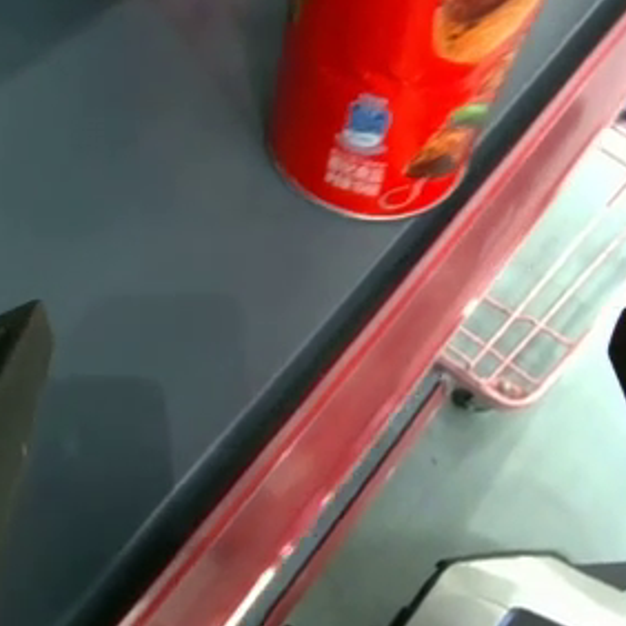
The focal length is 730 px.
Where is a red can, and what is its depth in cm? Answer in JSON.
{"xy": [411, 18], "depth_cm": 16.8}
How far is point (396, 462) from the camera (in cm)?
112.5
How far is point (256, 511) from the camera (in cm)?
19.2
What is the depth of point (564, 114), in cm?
26.2
